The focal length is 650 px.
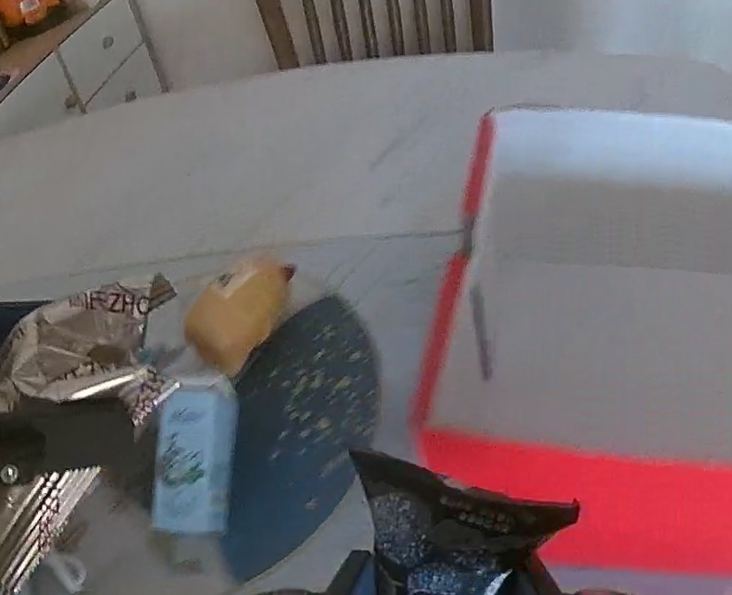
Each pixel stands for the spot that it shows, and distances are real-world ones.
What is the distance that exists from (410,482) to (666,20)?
1293 millimetres

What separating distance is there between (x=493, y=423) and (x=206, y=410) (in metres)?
0.140

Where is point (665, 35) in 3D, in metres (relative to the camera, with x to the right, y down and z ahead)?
(0.562, -0.540, 1.140)

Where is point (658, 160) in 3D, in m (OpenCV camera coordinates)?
(0.154, -0.079, 0.327)

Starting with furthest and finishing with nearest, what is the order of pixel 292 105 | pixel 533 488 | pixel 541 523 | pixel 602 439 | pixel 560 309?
pixel 292 105
pixel 560 309
pixel 602 439
pixel 533 488
pixel 541 523

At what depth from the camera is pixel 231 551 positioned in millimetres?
307

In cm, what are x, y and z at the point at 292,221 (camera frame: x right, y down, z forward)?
(-5.5, -5.7, 48.5)

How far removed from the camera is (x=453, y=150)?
509 millimetres

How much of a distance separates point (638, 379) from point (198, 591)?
25.1cm

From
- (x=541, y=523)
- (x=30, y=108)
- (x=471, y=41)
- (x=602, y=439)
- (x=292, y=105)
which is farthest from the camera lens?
(x=471, y=41)

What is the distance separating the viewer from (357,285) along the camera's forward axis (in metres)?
0.422

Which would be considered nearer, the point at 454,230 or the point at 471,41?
the point at 454,230

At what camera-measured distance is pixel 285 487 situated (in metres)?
0.327

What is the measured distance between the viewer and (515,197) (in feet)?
1.215

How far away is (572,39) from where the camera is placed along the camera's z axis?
1.185 meters

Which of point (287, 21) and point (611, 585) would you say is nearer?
point (611, 585)

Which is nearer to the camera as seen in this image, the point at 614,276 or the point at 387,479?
the point at 387,479

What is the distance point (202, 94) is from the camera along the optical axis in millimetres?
690

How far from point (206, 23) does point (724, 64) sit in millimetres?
1053

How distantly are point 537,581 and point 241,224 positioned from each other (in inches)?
16.79

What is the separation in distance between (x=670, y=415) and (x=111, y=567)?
0.994 feet

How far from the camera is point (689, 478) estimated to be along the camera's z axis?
0.185 m

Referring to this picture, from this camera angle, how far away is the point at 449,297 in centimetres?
25.6
